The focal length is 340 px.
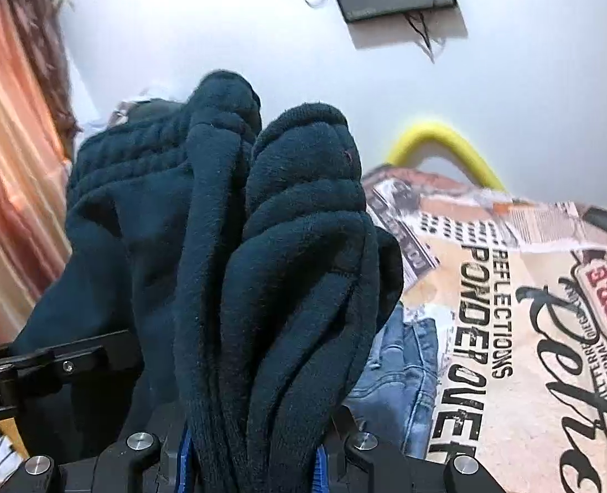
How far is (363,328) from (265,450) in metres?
0.041

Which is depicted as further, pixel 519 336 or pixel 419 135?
pixel 419 135

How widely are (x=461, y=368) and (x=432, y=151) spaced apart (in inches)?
41.40

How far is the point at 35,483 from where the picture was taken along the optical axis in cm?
4.2

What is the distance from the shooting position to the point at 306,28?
1103 millimetres

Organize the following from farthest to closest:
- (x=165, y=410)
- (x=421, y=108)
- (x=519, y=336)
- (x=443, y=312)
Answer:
(x=421, y=108) → (x=443, y=312) → (x=519, y=336) → (x=165, y=410)

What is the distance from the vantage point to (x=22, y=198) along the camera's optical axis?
116.6 cm

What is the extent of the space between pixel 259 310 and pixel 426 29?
1.248 meters

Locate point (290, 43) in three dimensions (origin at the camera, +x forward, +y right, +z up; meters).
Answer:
(1.158, -0.017, 0.788)

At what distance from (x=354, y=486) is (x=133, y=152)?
154 mm

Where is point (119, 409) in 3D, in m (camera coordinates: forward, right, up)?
(0.140, -0.092, -0.082)

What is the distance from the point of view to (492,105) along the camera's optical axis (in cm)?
100.5

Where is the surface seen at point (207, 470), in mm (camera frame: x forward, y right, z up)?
(71, -23, -57)

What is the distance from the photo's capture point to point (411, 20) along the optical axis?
3.112 feet

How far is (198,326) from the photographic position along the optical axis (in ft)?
0.278

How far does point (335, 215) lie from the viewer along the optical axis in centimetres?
9.1

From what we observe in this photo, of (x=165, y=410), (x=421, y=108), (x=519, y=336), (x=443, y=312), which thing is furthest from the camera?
(x=421, y=108)

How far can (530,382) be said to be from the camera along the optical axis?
0.832 ft

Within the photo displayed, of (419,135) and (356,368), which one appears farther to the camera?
(419,135)

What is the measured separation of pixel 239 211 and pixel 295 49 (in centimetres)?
130.5

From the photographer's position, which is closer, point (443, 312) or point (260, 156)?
point (260, 156)

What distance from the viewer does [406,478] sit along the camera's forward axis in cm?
6.0

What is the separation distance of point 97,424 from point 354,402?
0.196 meters
